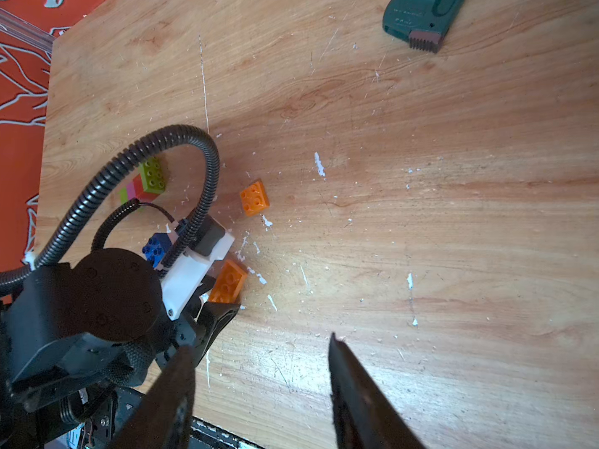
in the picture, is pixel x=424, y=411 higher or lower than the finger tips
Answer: lower
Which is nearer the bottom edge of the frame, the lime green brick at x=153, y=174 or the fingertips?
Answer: the fingertips
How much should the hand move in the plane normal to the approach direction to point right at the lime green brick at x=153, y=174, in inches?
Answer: left: 6.8 inches and down: 3.1 inches
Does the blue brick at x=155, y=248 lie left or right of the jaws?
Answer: left
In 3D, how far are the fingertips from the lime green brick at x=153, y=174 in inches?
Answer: approximately 15.5 inches
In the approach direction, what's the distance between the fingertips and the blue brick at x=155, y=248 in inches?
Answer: approximately 9.0 inches
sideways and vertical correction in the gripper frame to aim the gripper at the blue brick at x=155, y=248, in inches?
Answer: left: 5.4 inches and down: 4.9 inches
